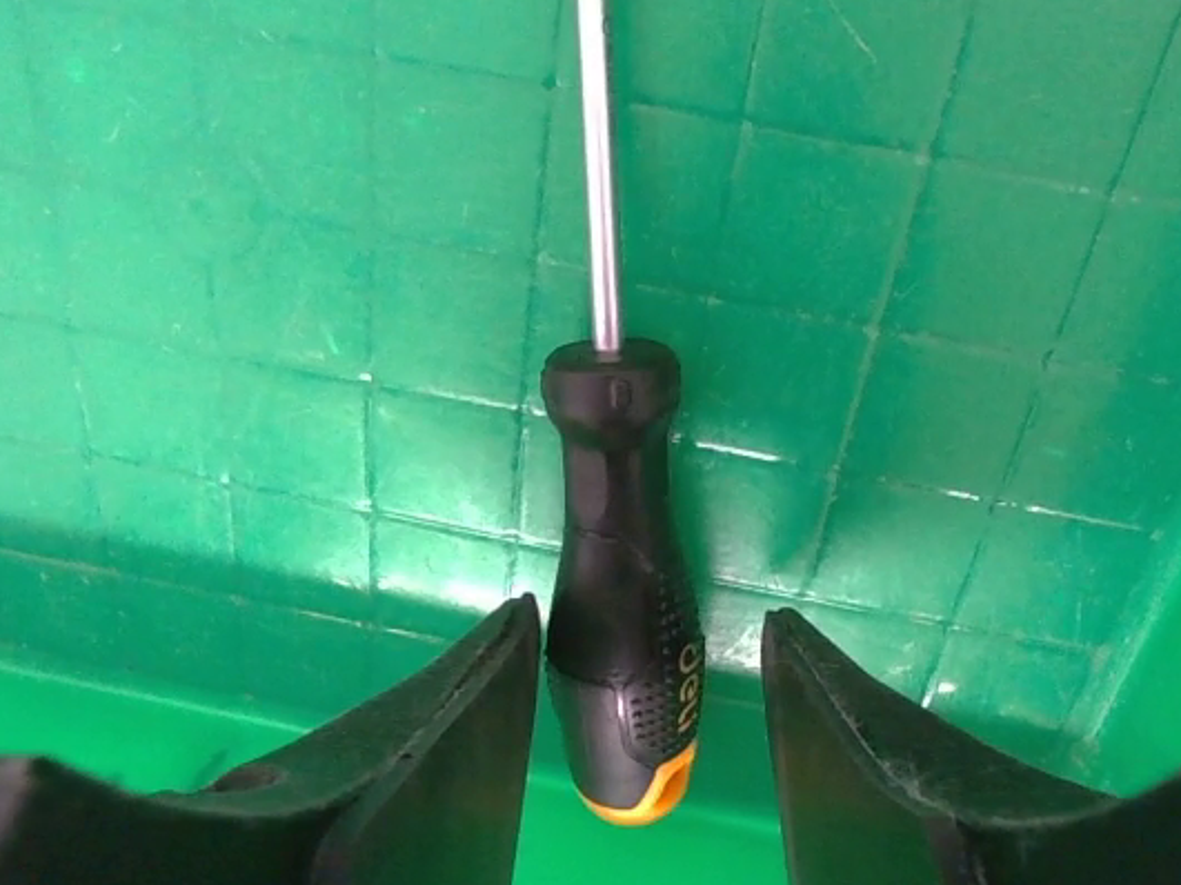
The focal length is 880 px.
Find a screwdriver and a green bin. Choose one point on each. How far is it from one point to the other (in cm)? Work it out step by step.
Screwdriver: at (621, 583), depth ≈ 13.6 cm
Green bin: at (212, 247), depth ≈ 14.3 cm
Difference in the image plane ≈ 8.7 cm
Depth difference = 14.3 − 13.6 = 0.7 cm
Total distance = √(difference in the image plane² + depth difference²) = √(8.7² + 0.7²) = 8.7 cm
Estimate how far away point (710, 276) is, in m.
0.136
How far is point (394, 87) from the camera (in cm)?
12.9
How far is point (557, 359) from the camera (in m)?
0.131
